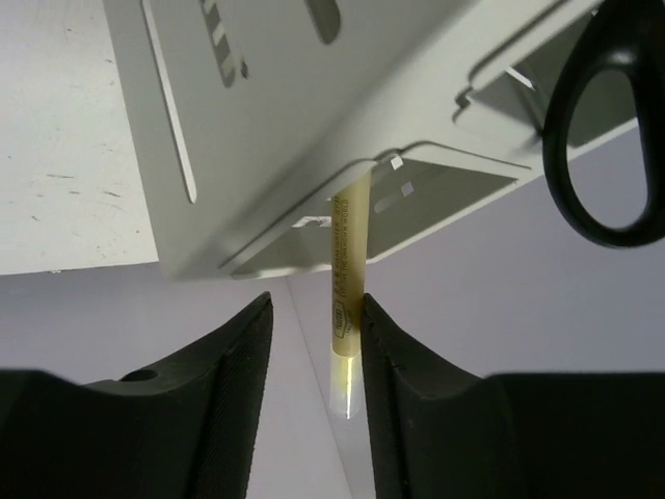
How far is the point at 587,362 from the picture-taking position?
38.2 cm

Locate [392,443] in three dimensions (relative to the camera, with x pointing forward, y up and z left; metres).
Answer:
(0.072, -0.033, -0.011)

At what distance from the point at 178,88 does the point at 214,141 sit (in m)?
0.03

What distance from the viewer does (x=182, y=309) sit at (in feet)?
1.81

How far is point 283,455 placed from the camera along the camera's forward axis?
567 mm

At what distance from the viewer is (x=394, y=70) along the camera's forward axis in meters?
0.07

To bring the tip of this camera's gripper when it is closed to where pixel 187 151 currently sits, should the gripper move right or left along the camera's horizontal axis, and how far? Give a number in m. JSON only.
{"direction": "left", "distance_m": 0.035}

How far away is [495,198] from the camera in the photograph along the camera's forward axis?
15.1cm

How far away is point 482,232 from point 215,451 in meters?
0.42

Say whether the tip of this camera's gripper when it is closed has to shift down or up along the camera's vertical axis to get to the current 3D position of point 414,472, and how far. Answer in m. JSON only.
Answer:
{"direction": "down", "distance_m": 0.017}

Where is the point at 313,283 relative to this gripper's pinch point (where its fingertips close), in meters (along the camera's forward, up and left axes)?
(0.497, -0.027, 0.025)

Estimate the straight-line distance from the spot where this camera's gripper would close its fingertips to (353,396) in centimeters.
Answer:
3.8

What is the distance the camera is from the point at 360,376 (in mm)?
148

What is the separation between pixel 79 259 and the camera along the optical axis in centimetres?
40.7

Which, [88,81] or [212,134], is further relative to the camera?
[88,81]

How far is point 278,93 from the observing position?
0.09 metres

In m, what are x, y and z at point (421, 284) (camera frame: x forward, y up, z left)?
(0.506, -0.035, -0.110)

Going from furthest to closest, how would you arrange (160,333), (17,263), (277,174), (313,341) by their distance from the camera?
(313,341) > (160,333) > (17,263) > (277,174)

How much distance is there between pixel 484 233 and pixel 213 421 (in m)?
0.42

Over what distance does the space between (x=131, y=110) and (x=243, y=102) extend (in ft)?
0.23

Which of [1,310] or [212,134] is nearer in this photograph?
[212,134]

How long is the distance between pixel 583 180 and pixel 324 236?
31.5 cm

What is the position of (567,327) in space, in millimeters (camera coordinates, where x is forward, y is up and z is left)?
(392, -70, -229)

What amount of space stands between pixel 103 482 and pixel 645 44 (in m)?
0.13

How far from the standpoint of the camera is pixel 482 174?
146mm

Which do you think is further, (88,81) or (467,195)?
(88,81)

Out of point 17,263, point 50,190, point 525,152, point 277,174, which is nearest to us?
point 277,174
